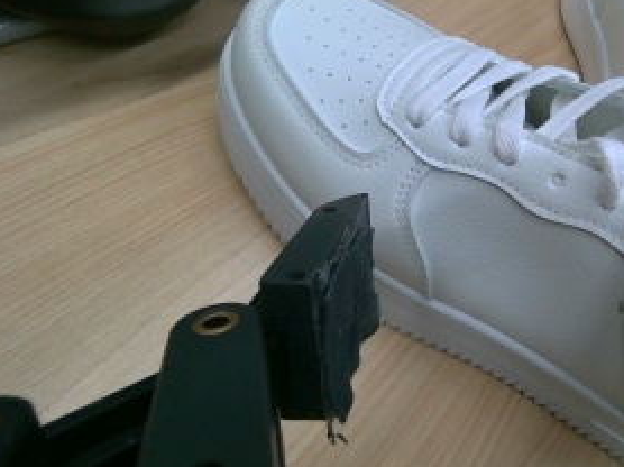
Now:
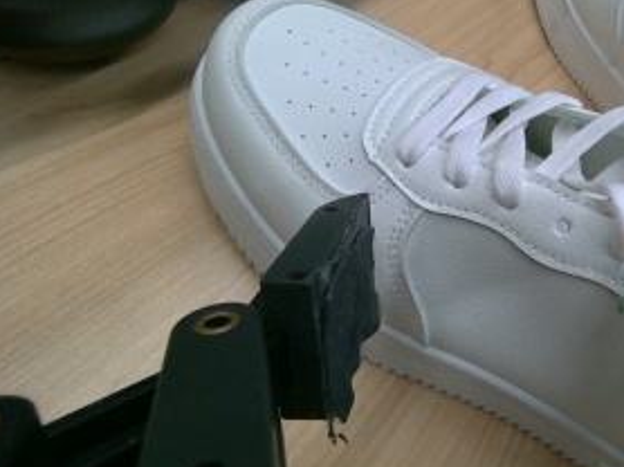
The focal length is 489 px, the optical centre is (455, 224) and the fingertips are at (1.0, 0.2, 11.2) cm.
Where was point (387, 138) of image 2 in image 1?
[398, 103]
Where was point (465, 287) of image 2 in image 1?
[466, 240]
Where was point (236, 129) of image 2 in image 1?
[261, 93]
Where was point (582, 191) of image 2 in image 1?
[576, 150]
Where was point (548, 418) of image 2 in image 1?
[543, 372]
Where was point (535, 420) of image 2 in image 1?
[531, 377]
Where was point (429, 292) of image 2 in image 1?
[434, 245]
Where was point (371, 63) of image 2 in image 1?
[385, 39]
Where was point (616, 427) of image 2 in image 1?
[605, 378]
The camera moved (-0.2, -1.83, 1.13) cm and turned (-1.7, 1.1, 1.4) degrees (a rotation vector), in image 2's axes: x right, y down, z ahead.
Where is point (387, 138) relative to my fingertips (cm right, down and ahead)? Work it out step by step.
Same point in image 1: (398, 103)
Lens distortion: small
Without the rotation = (398, 103) rotated by (1.7, -1.1, -1.4) degrees = (385, 89)
Shift in y = 89 - 138 = -49 px
Pixels from centre = 89 - 224 = -135 px
Depth = (focal length · move down - pixels from centre · move ahead) / shift = (489 · (-1.83) - (-135) · 1.13) / (-49) = (-894.87 - (-152.55)) / (-49) = -742.32 / (-49) = 15.1 cm
Right of the camera = (x - centre x) · depth / focal length = (387 - 455) · 15.1 / 489 = -2.1 cm
Down from the camera = (y - centre y) · depth / focal length = (138 - 224) · 15.1 / 489 = -2.7 cm
From the fingertips = (right, down, depth) - fingertips = (-2.1, -2.7, 15.1) - (1.0, 0.2, 11.2) = (-3.1, -2.9, 3.9) cm
If I closed now, would that point be between the fingertips? no
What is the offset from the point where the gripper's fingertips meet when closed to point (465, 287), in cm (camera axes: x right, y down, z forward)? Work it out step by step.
Same point in image 1: (466, 240)
Lens distortion: small
Without the rotation = (466, 240) rotated by (1.7, -1.1, -1.4) degrees = (457, 225)
Shift in y = 225 - 287 = -62 px
Pixels from centre = 225 - 224 = 1 px
Depth = (focal length · move down - pixels from centre · move ahead) / shift = (489 · (-1.83) - 1 · 1.13) / (-62) = (-894.87 - 1.13) / (-62) = -896 / (-62) = 14.5 cm
Right of the camera = (x - centre x) · depth / focal length = (465 - 455) · 14.5 / 489 = 0.3 cm
Down from the camera = (y - centre y) · depth / focal length = (287 - 224) · 14.5 / 489 = 1.9 cm
From the fingertips = (right, down, depth) - fingertips = (0.3, 1.9, 14.5) - (1.0, 0.2, 11.2) = (-0.7, 1.7, 3.3) cm
If I closed now, would that point be between the fingertips? no
